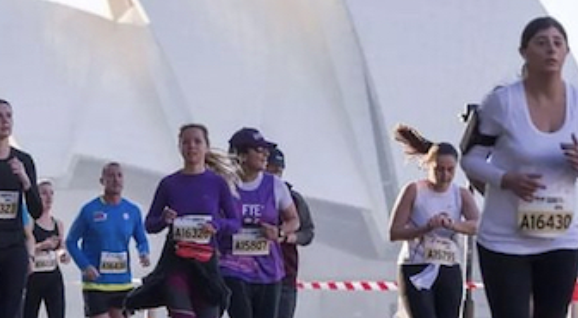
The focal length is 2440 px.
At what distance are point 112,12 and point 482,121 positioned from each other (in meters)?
44.7

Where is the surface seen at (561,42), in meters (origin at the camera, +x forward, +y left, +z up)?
(8.38, -0.93, 0.40)

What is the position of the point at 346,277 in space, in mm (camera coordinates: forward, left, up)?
(56264, -1327, -2735)

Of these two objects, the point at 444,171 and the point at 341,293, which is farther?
the point at 341,293

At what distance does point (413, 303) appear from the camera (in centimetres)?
1221

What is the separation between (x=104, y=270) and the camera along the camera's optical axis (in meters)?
15.4

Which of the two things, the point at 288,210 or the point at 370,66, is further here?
the point at 370,66

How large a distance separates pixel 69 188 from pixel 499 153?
149 feet

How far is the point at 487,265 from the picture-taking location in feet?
27.3

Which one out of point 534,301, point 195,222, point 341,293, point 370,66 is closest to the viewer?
point 534,301

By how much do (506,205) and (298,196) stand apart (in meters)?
6.30

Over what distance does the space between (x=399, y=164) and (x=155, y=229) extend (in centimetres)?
3799

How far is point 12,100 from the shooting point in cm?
5003

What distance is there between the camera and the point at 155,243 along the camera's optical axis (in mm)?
54152

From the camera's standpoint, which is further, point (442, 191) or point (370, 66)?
point (370, 66)

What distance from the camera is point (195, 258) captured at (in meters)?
11.4

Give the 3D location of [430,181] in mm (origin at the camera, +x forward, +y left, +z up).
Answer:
(12319, -716, -113)

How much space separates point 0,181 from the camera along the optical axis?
11433mm

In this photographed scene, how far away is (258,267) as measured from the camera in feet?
40.8

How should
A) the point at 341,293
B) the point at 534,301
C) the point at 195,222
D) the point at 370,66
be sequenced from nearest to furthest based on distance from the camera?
the point at 534,301, the point at 195,222, the point at 370,66, the point at 341,293

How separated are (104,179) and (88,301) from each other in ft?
2.97

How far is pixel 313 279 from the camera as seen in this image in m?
56.6

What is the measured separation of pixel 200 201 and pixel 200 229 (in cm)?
14
